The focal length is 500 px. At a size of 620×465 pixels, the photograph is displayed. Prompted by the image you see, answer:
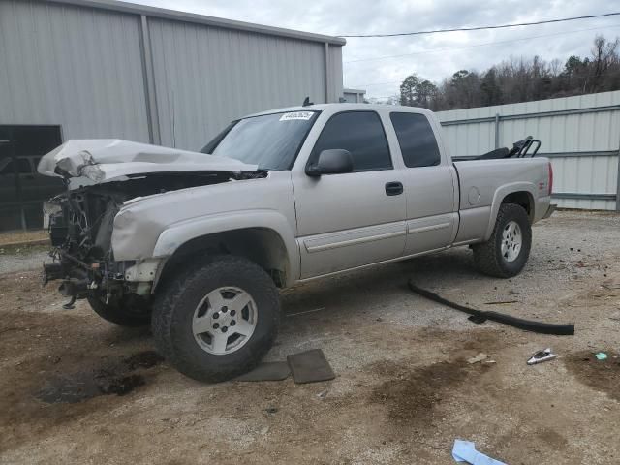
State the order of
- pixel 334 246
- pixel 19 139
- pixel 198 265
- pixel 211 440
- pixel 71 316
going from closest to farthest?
pixel 211 440, pixel 198 265, pixel 334 246, pixel 71 316, pixel 19 139

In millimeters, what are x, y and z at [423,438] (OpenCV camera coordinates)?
(640, 1158, 2822)

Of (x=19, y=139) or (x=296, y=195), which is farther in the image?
(x=19, y=139)

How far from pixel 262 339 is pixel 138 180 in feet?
4.77

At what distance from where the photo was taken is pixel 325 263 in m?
4.18

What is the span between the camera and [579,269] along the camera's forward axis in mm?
6387

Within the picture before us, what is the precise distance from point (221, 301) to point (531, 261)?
5.03 metres

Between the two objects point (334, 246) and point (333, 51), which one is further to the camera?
point (333, 51)

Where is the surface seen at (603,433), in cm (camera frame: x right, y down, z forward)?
(163, 112, 279)

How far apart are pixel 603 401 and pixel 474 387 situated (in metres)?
0.76

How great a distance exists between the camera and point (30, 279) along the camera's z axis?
23.6 feet

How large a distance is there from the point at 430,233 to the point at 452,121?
1063 centimetres

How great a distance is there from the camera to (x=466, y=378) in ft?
11.6

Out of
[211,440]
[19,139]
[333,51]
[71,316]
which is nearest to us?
[211,440]

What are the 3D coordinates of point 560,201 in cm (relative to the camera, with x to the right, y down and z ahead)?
(634, -77, 1271)

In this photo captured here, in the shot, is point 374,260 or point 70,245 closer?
point 70,245

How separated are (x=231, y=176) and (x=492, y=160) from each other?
337 cm

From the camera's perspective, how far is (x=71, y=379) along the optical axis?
3.82 metres

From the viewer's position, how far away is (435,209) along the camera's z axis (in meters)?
4.99

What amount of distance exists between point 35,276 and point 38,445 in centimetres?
510

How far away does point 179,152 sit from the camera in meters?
3.59

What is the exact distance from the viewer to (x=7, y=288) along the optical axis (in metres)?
6.77

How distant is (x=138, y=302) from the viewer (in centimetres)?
407
